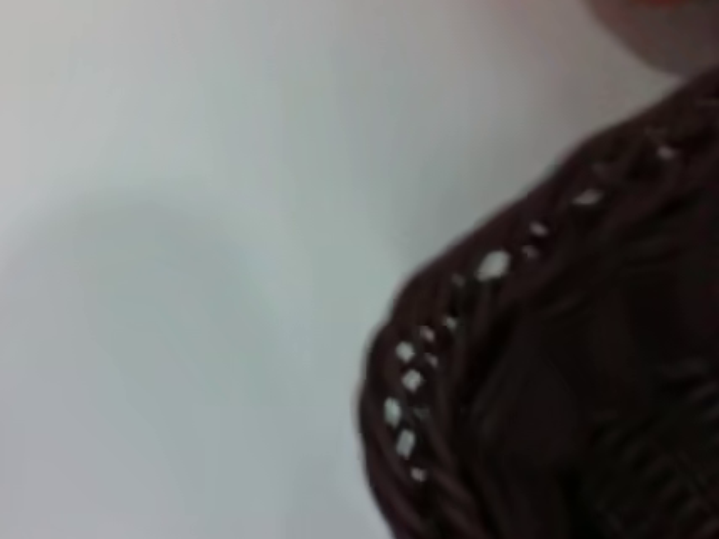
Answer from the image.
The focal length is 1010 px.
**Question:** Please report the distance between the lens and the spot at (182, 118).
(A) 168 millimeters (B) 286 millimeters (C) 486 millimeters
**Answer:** B

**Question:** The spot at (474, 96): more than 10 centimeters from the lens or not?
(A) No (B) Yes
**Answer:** B

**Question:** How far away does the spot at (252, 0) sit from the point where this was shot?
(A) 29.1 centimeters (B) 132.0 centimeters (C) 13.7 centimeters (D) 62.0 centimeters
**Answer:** A

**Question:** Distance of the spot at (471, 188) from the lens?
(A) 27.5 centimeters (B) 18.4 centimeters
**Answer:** A

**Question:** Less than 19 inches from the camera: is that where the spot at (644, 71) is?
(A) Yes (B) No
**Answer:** A

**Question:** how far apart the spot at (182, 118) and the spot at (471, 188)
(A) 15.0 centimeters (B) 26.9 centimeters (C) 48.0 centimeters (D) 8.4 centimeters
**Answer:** D

